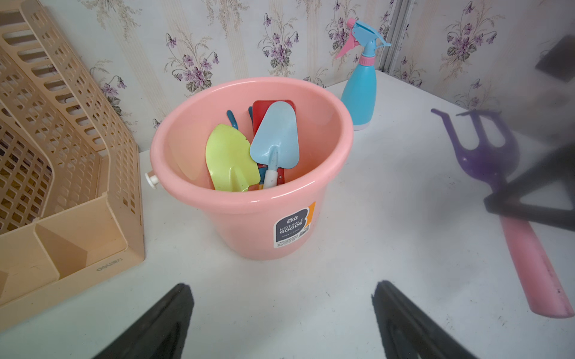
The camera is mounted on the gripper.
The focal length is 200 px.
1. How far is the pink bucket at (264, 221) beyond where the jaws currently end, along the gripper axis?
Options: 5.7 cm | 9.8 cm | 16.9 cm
9.8 cm
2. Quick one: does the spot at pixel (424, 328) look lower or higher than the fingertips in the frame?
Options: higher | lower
lower
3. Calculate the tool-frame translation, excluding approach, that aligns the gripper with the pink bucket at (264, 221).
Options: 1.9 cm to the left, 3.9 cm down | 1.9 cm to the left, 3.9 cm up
1.9 cm to the left, 3.9 cm down
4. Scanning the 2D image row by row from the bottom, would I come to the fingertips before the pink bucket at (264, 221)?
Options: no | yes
yes
